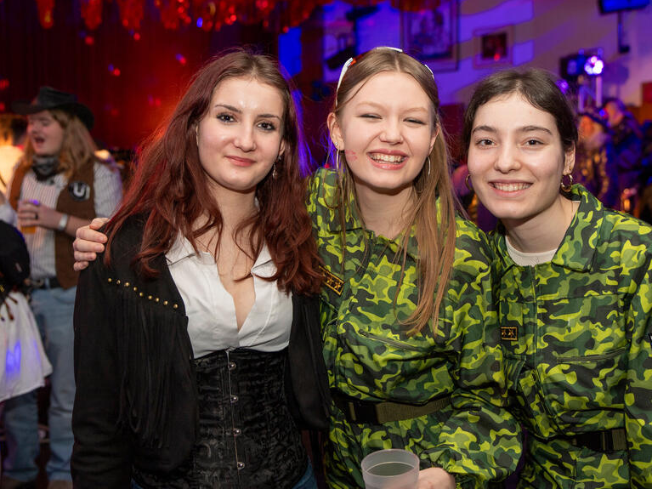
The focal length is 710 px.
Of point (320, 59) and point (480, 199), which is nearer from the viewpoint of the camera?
point (480, 199)

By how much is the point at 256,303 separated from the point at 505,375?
613mm

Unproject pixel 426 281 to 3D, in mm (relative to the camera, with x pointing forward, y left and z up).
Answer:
(1606, -230, -84)

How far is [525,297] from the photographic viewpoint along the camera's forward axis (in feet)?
5.42

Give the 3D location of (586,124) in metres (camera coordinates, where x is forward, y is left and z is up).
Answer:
(7.35, -2.78, 1.28)

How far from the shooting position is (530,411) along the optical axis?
5.39 feet

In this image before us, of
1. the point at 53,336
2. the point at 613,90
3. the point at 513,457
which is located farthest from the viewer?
the point at 613,90

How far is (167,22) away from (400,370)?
7818mm

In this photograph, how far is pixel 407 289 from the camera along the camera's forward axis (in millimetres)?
1640

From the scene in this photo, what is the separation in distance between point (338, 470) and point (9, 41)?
12492 millimetres

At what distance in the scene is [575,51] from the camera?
10.4m

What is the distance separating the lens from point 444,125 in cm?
186

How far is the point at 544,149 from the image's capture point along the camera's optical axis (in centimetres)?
160

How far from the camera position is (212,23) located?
993cm

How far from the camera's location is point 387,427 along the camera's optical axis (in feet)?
5.41

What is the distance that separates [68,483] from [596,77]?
26.2ft

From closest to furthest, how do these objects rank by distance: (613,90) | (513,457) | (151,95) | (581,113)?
(513,457) < (581,113) < (613,90) < (151,95)

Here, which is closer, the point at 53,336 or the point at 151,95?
the point at 53,336

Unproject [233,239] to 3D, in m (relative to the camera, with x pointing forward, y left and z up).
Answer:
(1.65, 0.21, 0.01)

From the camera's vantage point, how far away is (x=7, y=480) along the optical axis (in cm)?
359

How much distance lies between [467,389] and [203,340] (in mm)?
602

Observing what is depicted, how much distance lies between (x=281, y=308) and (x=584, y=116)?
6.64 meters

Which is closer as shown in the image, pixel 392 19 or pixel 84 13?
pixel 84 13
